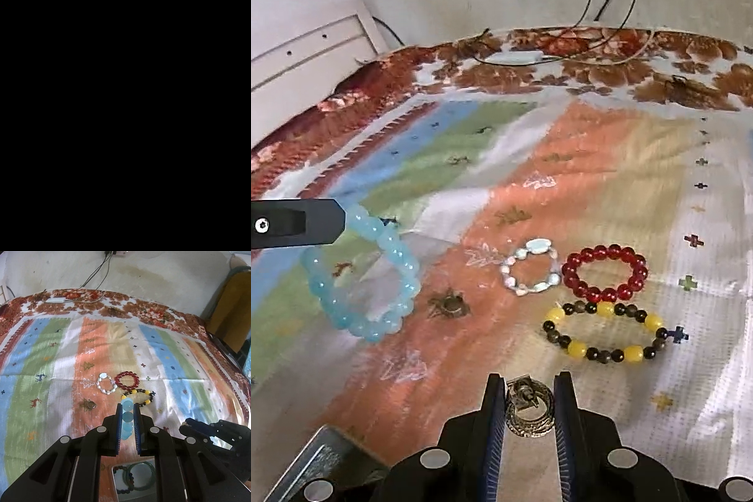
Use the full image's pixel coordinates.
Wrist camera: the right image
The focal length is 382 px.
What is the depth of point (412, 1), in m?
0.904
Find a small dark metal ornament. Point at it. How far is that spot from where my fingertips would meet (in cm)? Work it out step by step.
Where the fingertips would meet: pixel (538, 402), depth ≈ 12.9 cm
Small dark metal ornament: pixel (531, 411), depth ≈ 11.8 cm
Forward = object depth - fingertip depth = 11.8 - 12.9 = -1.1 cm
Right of the fingertips ≈ -0.2 cm
Down from the fingertips ≈ 0.0 cm
Straight-line distance = sqrt(forward^2 + right^2 + down^2) = sqrt((-1.1)^2 + (-0.2)^2 + 0.0^2) = 1.1 cm
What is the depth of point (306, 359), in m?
0.291
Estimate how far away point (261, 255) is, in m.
0.423
